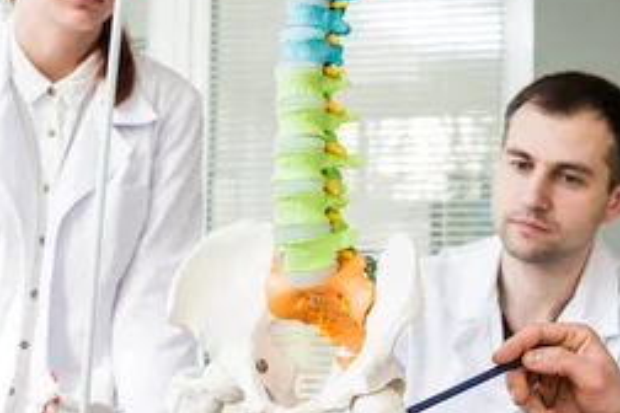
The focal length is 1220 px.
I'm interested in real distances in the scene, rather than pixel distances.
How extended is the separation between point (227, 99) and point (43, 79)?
182cm

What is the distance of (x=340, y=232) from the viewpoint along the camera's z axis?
114cm

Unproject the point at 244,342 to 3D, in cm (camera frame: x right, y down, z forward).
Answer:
(-6, 13, 118)

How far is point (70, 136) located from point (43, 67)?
130 millimetres

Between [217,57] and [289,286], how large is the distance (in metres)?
2.88

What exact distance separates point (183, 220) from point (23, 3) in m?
0.46

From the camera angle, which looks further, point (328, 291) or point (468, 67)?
point (468, 67)

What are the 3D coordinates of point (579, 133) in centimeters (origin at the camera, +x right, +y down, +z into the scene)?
(46, -12, 210)

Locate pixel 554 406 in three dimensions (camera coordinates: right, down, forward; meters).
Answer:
(0.25, 0.21, 1.24)

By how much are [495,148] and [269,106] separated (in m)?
0.75

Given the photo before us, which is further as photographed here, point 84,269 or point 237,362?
point 84,269

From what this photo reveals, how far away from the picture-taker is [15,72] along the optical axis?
2134mm

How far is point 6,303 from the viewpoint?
80.3 inches

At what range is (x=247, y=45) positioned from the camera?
3926 millimetres

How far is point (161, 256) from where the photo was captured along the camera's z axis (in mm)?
1981

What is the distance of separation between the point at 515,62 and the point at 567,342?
249cm

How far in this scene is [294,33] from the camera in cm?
114

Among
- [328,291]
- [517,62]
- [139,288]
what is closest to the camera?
[328,291]

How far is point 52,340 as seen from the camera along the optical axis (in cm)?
202

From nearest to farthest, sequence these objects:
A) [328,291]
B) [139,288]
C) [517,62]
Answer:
1. [328,291]
2. [139,288]
3. [517,62]

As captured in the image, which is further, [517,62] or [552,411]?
[517,62]

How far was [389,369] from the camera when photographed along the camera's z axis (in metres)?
1.13

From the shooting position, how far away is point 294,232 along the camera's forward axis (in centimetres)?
112
